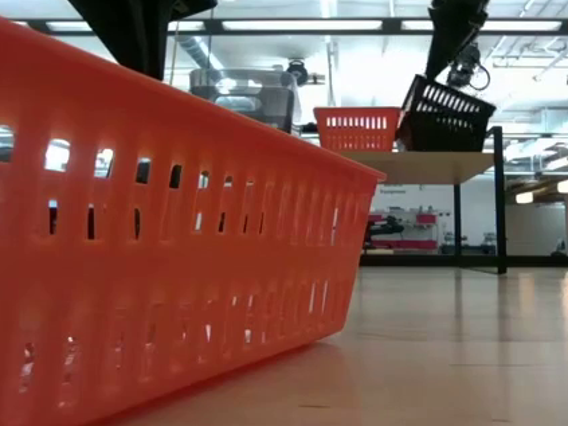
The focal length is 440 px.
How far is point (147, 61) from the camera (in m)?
0.285
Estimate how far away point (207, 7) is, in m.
0.361
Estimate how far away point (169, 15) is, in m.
0.366
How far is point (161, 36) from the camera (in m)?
0.290
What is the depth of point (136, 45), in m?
0.262
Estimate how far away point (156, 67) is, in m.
0.284
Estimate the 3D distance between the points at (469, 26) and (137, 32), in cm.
37.1
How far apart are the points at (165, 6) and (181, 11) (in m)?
0.069
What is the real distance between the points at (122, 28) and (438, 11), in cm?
36.3
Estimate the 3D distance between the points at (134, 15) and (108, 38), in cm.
2.1
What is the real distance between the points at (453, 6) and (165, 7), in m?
0.331
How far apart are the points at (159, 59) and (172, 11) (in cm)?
10.4
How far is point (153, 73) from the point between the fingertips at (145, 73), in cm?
0.8
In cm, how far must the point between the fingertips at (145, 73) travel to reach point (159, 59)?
1.4
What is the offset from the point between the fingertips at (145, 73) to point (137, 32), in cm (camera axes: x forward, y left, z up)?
-1.5, -0.2, 2.0
